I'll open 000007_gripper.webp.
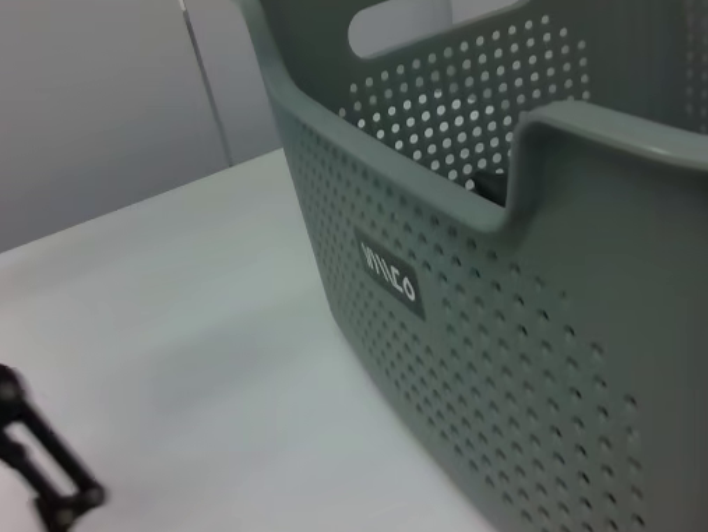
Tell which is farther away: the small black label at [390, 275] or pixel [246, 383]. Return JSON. {"result": "pixel [246, 383]"}
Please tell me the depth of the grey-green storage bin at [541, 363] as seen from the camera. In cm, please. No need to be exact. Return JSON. {"result_cm": 24}
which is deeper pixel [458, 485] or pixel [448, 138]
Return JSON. {"result": "pixel [448, 138]"}
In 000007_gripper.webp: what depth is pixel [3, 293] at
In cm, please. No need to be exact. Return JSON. {"result_cm": 61}
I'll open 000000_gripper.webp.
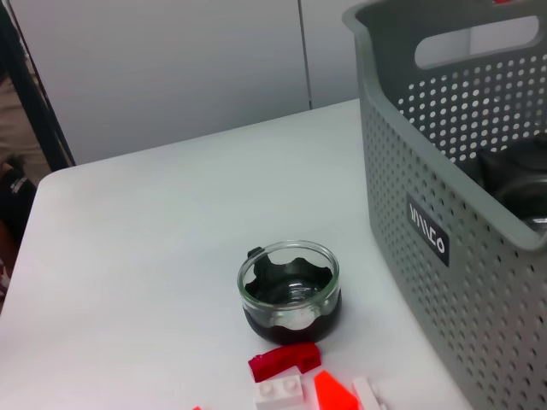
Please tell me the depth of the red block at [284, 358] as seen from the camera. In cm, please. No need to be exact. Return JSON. {"result_cm": 36}
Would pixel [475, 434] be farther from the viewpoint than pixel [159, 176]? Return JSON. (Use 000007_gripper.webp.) {"result": false}
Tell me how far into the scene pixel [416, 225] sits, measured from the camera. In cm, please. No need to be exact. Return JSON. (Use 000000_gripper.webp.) {"result_cm": 32}
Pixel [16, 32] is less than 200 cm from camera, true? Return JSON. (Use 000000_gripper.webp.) {"result": true}
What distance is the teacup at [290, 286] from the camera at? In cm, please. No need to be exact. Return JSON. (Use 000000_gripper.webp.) {"result_cm": 41}
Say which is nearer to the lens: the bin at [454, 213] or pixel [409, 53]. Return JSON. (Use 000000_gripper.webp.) {"result": "bin at [454, 213]"}
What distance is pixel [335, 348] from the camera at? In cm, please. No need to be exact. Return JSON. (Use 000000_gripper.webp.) {"result_cm": 38}
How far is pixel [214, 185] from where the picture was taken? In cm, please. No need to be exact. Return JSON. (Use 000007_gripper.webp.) {"result_cm": 71}
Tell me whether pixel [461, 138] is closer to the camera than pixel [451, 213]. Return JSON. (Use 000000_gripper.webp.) {"result": false}
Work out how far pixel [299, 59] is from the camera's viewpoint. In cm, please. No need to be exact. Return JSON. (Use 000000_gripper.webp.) {"result_cm": 77}
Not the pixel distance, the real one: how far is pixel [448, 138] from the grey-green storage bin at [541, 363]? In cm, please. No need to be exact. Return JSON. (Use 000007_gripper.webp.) {"result_cm": 29}
